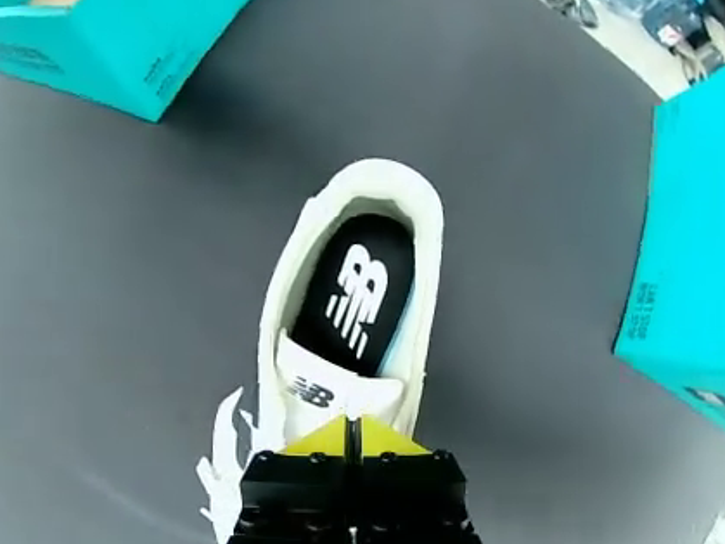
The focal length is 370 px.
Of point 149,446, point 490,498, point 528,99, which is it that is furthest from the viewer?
point 528,99

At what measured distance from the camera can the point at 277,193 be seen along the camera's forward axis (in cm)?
24.3

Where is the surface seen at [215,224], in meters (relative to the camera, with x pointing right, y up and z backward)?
(-0.102, 0.034, -0.237)

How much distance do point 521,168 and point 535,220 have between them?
43mm

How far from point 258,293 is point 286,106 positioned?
0.14 metres

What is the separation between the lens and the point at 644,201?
0.932ft

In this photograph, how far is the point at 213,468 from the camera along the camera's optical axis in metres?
0.22

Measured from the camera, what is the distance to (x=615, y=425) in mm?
265

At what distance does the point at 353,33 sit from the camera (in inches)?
10.16

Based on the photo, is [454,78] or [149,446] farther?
[454,78]

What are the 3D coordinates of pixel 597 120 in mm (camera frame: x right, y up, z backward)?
(233, 151, -283)

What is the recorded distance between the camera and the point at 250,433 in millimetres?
227

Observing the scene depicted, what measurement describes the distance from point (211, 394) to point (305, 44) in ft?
0.91

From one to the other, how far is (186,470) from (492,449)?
23.7cm

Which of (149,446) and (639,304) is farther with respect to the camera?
(639,304)

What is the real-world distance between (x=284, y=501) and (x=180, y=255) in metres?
0.21

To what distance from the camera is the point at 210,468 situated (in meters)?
0.22

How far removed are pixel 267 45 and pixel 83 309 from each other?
0.837ft

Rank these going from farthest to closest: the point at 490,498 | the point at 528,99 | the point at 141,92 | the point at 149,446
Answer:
1. the point at 528,99
2. the point at 490,498
3. the point at 149,446
4. the point at 141,92

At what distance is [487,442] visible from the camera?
0.25 metres

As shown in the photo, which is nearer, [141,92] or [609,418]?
[141,92]

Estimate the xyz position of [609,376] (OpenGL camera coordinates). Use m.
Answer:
(0.226, -0.093, -0.267)

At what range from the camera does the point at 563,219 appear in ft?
0.88
